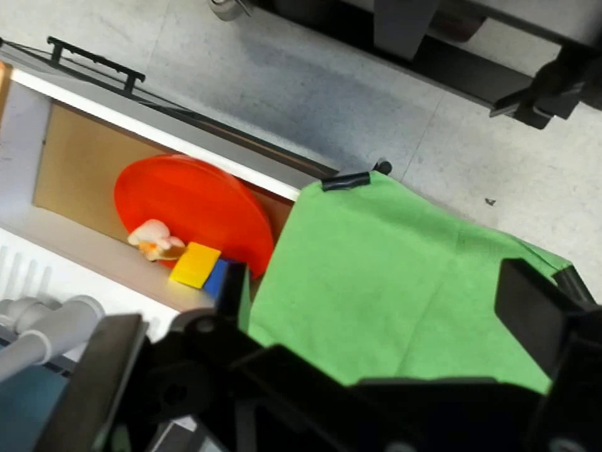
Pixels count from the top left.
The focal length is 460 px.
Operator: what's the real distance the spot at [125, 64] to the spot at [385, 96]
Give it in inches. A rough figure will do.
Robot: 26 in.
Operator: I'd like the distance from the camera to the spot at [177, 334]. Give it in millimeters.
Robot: 114 mm.
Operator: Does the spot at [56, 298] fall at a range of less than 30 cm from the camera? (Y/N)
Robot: N.
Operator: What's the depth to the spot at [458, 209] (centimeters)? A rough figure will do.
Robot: 112 cm.
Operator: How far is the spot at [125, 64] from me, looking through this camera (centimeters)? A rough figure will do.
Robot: 118 cm.
